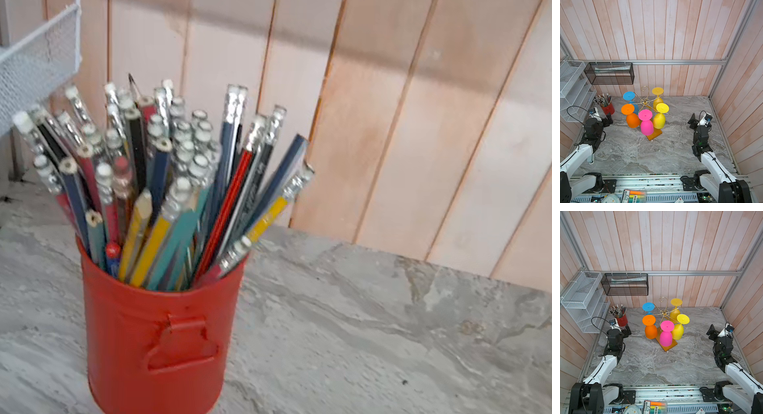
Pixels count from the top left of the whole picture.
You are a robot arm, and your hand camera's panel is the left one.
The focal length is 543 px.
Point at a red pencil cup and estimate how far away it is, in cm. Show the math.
Position in the image: (155, 348)
Endpoints: (86, 337), (227, 348)
Size in pixels = sqrt((227 - 86)^2 + (348 - 337)^2) = 141 px
Physical size ≈ 8.0 cm
Distance = focal length * physical size / size in pixels = 543 * 8.0 / 141 = 30.8 cm
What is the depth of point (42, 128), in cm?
25.2
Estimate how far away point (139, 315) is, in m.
0.275
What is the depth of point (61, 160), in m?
0.233
